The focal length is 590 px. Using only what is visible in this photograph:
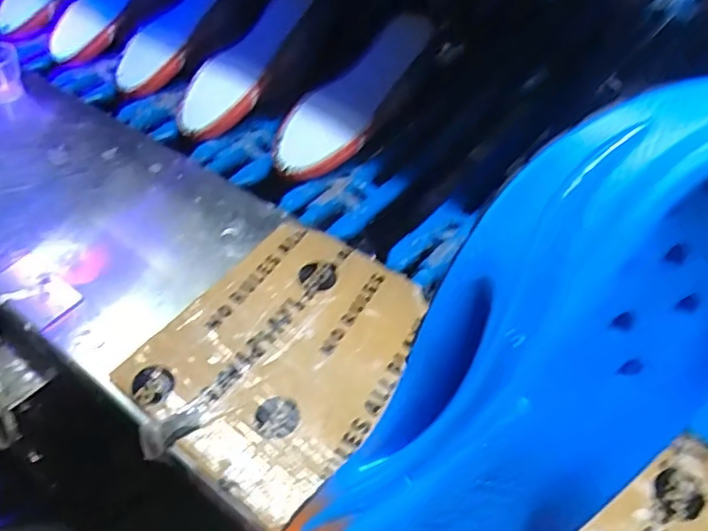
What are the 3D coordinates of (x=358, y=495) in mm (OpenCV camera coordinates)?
(1, 69, 173)

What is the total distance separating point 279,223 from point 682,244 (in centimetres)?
43.7

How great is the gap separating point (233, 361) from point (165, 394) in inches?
2.28

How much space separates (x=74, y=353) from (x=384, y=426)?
374 mm

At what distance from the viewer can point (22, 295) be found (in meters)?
0.504

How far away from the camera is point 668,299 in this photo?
17.7cm

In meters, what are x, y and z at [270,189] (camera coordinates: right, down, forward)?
(-0.097, -0.086, 0.676)

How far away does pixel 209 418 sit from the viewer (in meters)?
0.423

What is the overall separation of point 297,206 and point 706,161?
53.1cm

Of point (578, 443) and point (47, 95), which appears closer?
point (578, 443)

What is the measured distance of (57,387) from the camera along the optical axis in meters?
0.508

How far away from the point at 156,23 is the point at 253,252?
1.459 ft

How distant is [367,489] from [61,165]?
582 millimetres

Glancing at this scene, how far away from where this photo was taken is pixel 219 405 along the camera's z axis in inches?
16.93

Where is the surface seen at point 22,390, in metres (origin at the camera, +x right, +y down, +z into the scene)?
(-0.298, 0.112, 0.502)

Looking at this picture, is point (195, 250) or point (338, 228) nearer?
point (195, 250)

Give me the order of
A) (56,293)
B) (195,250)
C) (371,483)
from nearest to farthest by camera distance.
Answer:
(371,483) < (56,293) < (195,250)

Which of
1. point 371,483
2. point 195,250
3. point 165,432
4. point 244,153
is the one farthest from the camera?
point 244,153

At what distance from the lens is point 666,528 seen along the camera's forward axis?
378mm

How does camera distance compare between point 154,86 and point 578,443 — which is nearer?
point 578,443

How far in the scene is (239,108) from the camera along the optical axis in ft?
2.316

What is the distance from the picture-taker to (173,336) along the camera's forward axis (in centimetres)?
47.0

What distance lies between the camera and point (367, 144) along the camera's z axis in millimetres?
688
